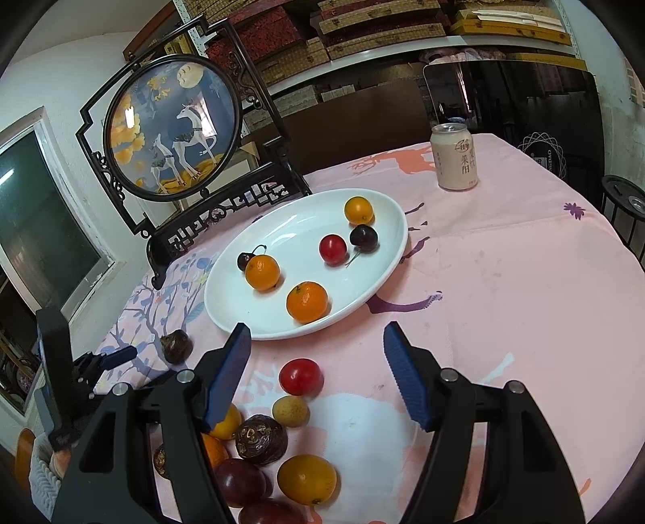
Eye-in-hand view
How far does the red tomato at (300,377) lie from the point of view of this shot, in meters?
Close to 0.168 m.
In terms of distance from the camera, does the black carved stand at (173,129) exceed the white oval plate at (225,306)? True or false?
true
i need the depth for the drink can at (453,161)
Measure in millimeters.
It's about 278 mm away.
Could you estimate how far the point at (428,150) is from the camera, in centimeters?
About 45.1 cm.
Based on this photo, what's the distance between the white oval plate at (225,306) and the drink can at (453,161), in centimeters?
Roughly 34.8 cm in a straight line.
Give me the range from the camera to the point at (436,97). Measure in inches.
Its depth is about 29.0 in.
